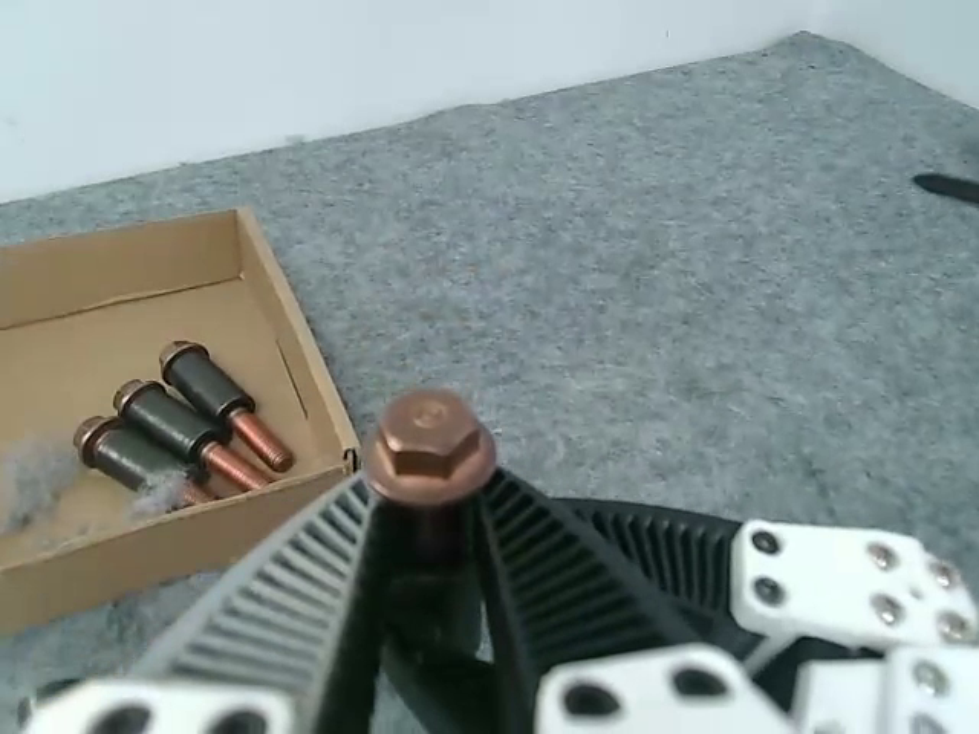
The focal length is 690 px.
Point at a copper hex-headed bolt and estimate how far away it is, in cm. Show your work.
Pixel: (432, 444)
Edges: (376, 492), (473, 414)
Apparent size = sqrt((473 - 376)^2 + (492 - 414)^2) = 124 px
Actual size ≈ 2.0 cm
Depth = focal length * actual size / apparent size = 690 * 2.0 / 124 = 11.1 cm
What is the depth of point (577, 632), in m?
0.084
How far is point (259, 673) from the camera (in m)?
0.077
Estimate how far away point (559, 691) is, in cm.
7.1
